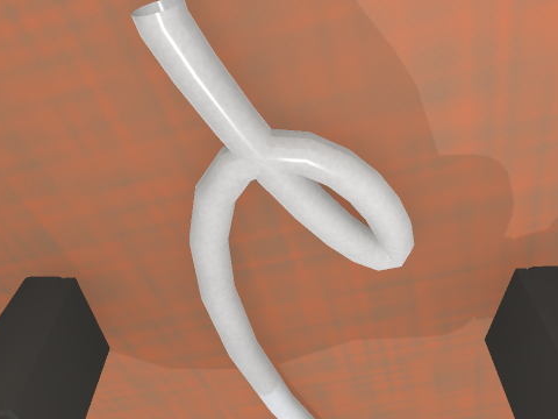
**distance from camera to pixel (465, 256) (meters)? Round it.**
0.09 m

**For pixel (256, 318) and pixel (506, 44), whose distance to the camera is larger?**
pixel (256, 318)

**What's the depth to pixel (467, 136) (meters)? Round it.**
0.07 m

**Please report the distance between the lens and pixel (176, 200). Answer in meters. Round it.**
0.08 m

